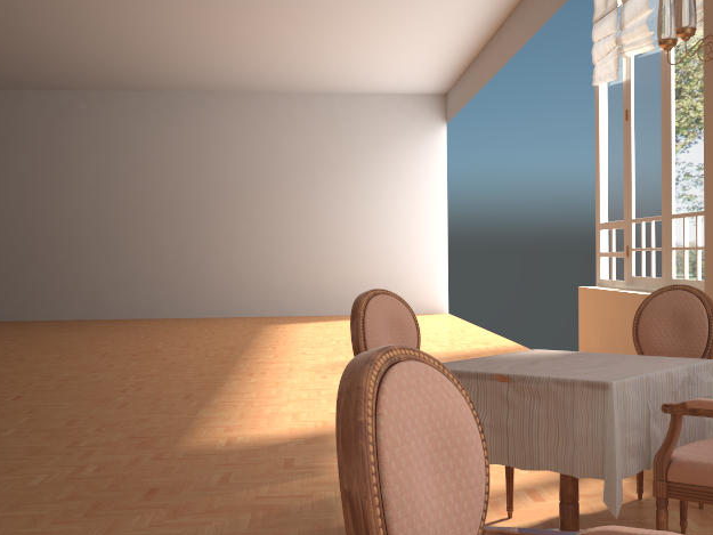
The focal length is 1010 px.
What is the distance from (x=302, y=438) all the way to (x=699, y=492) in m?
3.30

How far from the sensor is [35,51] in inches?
581

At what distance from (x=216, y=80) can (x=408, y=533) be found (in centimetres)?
1619

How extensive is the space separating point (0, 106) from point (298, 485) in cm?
1503

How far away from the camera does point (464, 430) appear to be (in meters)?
1.59

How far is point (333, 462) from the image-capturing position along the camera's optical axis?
5.26 meters

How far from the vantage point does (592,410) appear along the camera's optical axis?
10.0 ft

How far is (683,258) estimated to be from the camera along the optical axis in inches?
242

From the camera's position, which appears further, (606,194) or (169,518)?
(606,194)

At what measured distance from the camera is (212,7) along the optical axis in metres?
12.1

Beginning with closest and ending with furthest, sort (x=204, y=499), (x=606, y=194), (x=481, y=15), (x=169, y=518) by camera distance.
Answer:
1. (x=169, y=518)
2. (x=204, y=499)
3. (x=606, y=194)
4. (x=481, y=15)

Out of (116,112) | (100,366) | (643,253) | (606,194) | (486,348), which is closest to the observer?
(643,253)

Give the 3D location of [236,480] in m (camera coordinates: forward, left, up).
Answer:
(4.89, 0.57, -1.02)

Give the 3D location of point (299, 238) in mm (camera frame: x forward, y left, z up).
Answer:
(18293, 1010, 510)

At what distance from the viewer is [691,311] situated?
415cm

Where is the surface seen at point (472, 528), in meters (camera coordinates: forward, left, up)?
(1.58, -0.18, -0.41)

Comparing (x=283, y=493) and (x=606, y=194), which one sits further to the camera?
(x=606, y=194)

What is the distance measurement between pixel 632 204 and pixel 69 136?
1309 centimetres

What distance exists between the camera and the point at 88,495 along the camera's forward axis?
467 cm

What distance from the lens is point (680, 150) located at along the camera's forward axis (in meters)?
6.22

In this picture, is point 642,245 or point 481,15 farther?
point 481,15

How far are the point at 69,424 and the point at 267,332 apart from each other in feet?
25.6

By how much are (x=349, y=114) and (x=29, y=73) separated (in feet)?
17.6
